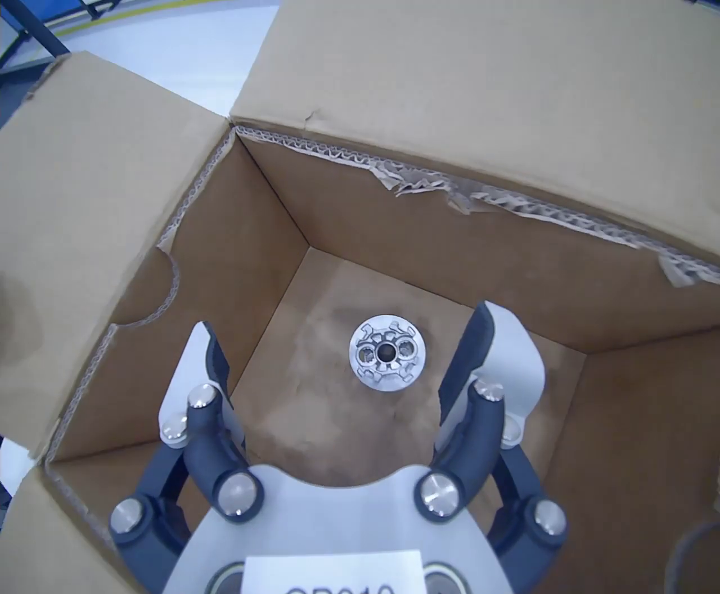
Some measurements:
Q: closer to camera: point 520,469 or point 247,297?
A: Point 520,469.
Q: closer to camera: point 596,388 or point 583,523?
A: Point 583,523.
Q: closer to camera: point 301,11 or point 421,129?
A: Point 421,129.
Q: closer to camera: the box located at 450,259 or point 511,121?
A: Point 511,121.
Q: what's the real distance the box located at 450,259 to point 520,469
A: Approx. 13.8 centimeters.
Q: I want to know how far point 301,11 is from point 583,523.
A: Approx. 37.3 centimeters.
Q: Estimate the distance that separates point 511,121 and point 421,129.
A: Approx. 4.1 centimeters.
